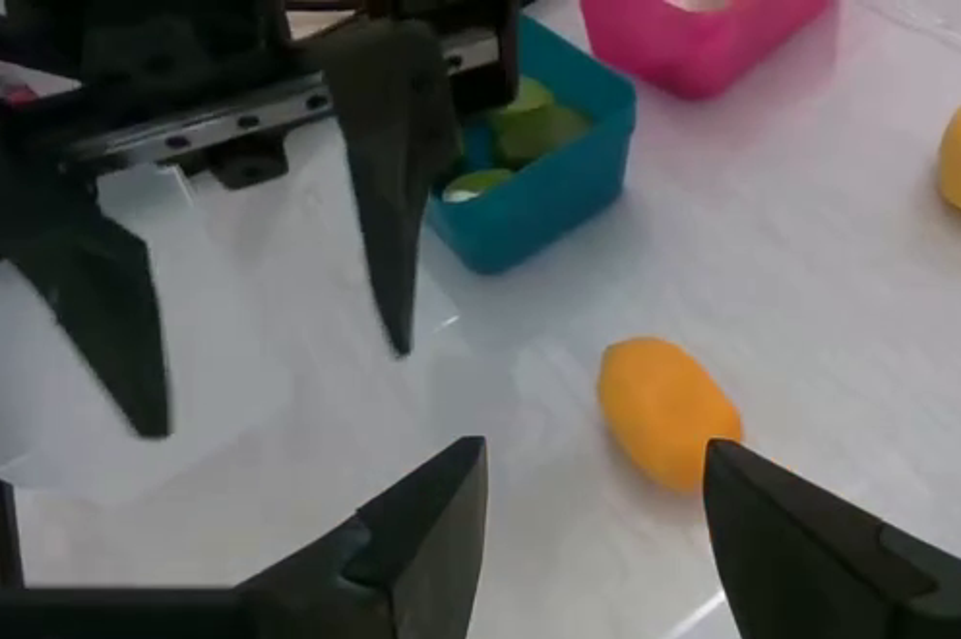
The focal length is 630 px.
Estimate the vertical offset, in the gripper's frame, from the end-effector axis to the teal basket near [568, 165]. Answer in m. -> up by 0.031m
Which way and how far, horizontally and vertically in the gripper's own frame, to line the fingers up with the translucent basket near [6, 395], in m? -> left by 0.288m, down by 0.079m
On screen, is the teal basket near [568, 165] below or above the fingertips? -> above
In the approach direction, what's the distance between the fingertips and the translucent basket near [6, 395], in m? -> 0.198m
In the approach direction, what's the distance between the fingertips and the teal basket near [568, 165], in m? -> 0.244m
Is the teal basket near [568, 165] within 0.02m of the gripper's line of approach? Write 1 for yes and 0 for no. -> 0
